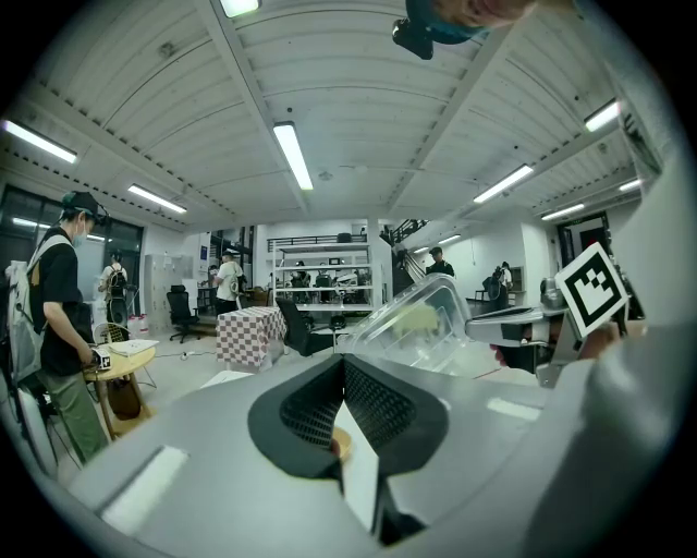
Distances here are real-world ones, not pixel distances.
The distance from the spot at pixel 335,207 to the spot at pixel 340,146 is 1.89 m.
Relative to the camera, the spot at pixel 335,207 is deeper than the spot at pixel 340,146 by 1.88 m.
Looking at the spot at pixel 419,203 and the spot at pixel 235,327, the one further back is the spot at pixel 419,203.
Comparing how far the spot at pixel 212,312 and the spot at pixel 404,159 are from the camera, the nearer is the spot at pixel 404,159.
The estimated distance from the spot at pixel 235,327 to the spot at pixel 210,278 is 4.34 m.
The distance from the camera to the spot at pixel 210,278 is 4.57 m.
The Euclidean distance from the spot at pixel 212,312 to the spot at pixel 419,203 measures 6.69 m.
